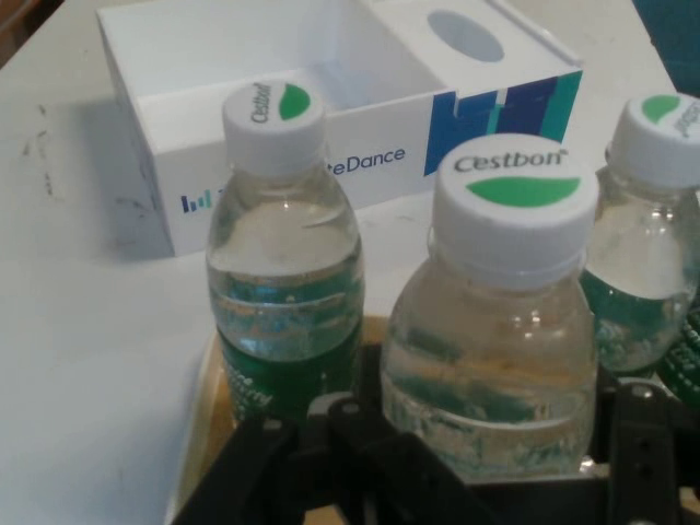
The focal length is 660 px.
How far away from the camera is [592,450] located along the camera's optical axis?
0.158 meters

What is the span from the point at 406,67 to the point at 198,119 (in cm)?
17.3

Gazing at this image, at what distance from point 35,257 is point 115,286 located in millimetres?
59

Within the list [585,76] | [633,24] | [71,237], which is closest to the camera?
[71,237]

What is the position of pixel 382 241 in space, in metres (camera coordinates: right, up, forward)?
(0.021, 0.013, 0.442)

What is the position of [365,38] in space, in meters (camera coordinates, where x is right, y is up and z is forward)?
(0.011, 0.177, 0.529)

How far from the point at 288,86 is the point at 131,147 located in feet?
1.079

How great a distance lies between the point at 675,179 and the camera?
0.675 ft

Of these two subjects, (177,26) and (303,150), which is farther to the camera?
(177,26)

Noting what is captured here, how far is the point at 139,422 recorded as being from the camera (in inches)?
13.31

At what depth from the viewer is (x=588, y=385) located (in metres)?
0.151

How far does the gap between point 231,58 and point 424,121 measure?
0.209 meters

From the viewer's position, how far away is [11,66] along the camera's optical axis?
23.07 inches

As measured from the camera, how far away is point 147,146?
1.269 feet

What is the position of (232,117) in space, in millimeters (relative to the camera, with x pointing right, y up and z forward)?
(-36, 43, 200)

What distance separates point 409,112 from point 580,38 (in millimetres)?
328

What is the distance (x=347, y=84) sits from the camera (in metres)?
0.575

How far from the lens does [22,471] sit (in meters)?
0.317

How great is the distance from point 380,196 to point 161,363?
0.190 meters

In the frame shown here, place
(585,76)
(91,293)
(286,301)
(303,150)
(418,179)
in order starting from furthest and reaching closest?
(585,76), (418,179), (91,293), (286,301), (303,150)

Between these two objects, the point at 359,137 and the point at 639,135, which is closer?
the point at 639,135

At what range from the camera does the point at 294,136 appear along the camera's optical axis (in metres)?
0.199

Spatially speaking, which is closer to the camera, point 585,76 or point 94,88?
point 94,88
